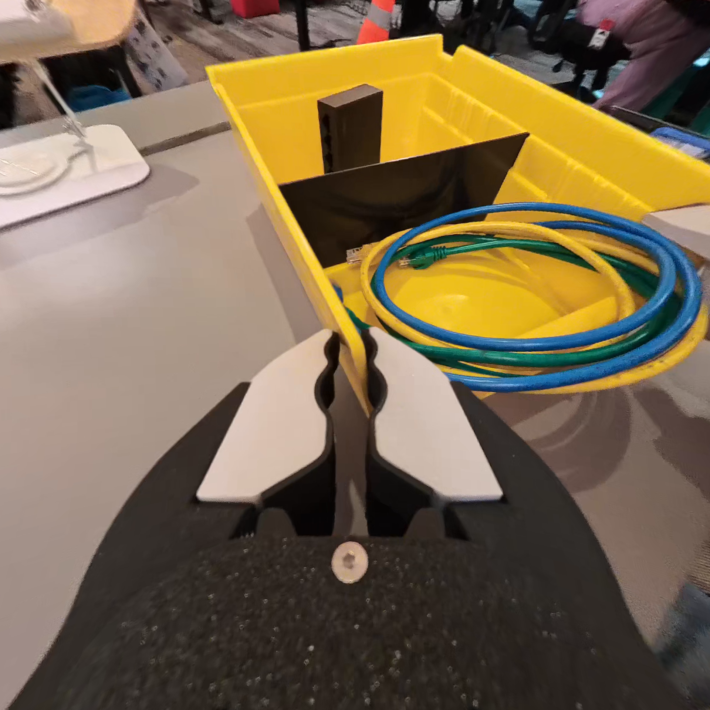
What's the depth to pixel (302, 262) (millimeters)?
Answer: Pixel (302, 262) appears at a camera distance of 145 mm.
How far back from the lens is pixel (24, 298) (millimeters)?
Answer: The distance between the camera and pixel (24, 298) comes out to 242 mm.
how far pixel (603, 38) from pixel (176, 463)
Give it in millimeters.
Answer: A straight line from pixel (603, 38) to pixel (176, 463) would be 2173 mm long.
